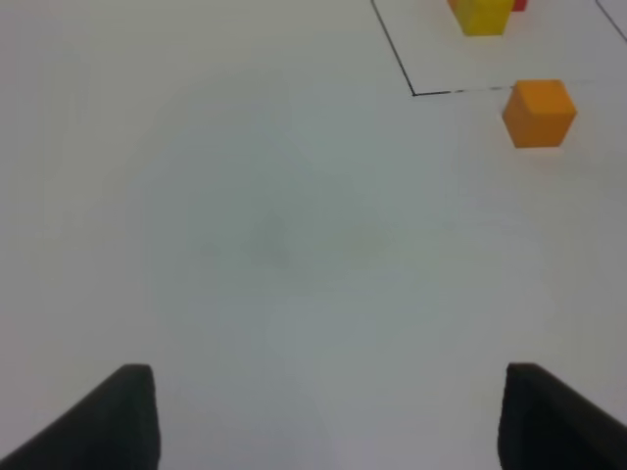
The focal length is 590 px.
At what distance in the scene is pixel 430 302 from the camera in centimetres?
41.4

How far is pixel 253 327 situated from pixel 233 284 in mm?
37

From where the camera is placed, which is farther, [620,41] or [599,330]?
[620,41]

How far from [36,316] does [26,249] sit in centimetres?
5.8

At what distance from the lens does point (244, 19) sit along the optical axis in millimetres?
602

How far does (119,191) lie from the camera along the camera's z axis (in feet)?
1.516

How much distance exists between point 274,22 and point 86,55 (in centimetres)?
18.3

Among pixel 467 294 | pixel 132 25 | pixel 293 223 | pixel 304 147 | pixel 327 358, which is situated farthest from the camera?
pixel 132 25

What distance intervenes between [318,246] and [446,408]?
14.3 centimetres

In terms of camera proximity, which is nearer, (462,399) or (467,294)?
(462,399)

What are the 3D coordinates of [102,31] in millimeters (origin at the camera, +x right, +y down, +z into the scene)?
(-202, -193, 579)

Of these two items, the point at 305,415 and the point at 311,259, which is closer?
the point at 305,415

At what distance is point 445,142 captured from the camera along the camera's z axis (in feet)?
1.671

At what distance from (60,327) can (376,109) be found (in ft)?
1.027

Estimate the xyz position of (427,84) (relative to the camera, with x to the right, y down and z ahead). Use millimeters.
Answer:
(107, -137, 554)

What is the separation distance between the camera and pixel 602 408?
373 mm

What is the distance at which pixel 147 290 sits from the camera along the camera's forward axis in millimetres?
410

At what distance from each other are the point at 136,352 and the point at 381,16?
16.60 inches

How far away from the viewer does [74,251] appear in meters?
0.428

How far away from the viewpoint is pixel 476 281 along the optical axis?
1.397 feet

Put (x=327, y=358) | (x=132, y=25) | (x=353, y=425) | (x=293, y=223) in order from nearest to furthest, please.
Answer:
(x=353, y=425) → (x=327, y=358) → (x=293, y=223) → (x=132, y=25)

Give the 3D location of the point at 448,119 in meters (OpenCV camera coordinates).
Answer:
(0.120, -0.099, 0.526)

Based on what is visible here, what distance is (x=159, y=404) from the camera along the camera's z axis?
36.3 centimetres
